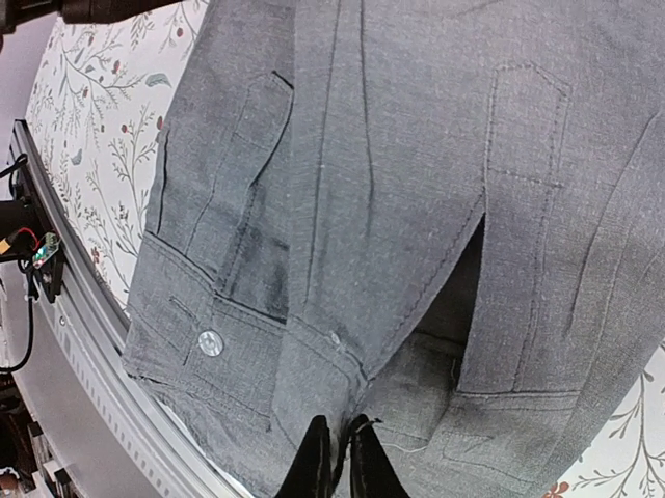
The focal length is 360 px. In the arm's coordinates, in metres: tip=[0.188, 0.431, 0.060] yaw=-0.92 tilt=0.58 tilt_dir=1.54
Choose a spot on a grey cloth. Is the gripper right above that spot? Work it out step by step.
Grey cloth: at (317, 210)
Going straight down, the gripper lands at: (382, 378)
Gap right in the image: about -0.025 m
Gap up in the image: about 0.063 m
Image right, in the arm's axes = (cos(yaw), sin(yaw)) = (cos(-0.92), sin(-0.92)) = (0.606, -0.796)
Image up, in the arm's axes = (-sin(yaw), cos(yaw)) = (0.796, 0.606)
Move = gap right * image right + gap up * image up = -0.025 * (0.606, -0.796) + 0.063 * (0.796, 0.606) = (0.035, 0.058) m
Goal = tip + move = (0.188, 0.431) + (0.035, 0.058) = (0.223, 0.489) m
Length of the move = sqrt(0.035^2 + 0.058^2) = 0.068 m
Lined up (within 0.02 m)? 0.068 >= 0.02, so no
